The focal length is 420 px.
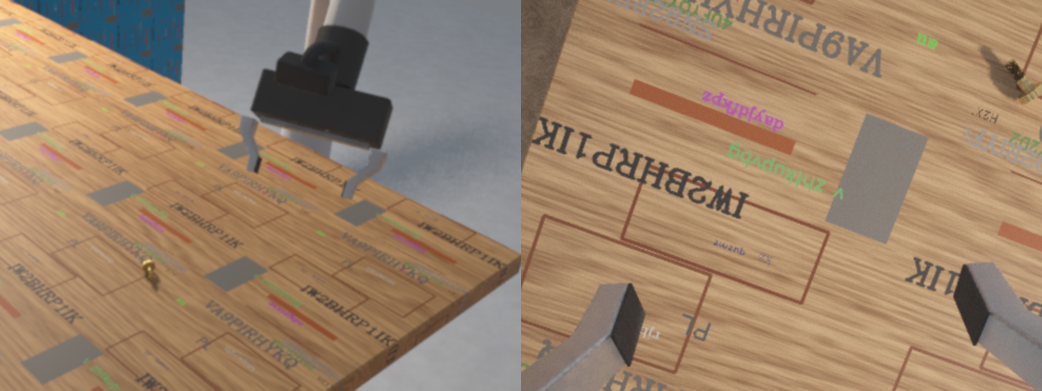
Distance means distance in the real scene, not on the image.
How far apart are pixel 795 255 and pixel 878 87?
0.348ft

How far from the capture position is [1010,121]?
23.3cm

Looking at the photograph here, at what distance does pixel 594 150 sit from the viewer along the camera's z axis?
23.6 centimetres

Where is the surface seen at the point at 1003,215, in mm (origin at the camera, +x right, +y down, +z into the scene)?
(129, 12, 236)

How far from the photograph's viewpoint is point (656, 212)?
238mm

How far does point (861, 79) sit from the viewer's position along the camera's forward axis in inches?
9.16

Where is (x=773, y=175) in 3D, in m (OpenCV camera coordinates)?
(-0.005, -0.011, 0.236)

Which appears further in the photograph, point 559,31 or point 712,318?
point 559,31

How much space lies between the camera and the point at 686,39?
0.232m

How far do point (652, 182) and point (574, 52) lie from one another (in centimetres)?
8.1

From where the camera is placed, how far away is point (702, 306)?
24.1cm

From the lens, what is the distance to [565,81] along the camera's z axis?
0.769ft

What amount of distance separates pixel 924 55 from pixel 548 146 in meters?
0.215

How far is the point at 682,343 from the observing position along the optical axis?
0.794 feet

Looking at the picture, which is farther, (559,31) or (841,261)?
(559,31)

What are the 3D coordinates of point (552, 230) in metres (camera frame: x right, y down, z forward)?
(-0.129, 0.020, 0.239)

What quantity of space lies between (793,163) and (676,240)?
8.0cm

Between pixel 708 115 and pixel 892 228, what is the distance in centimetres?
12.3

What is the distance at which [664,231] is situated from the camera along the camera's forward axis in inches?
9.39

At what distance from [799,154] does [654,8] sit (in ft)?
0.367

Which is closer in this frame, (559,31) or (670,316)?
(670,316)
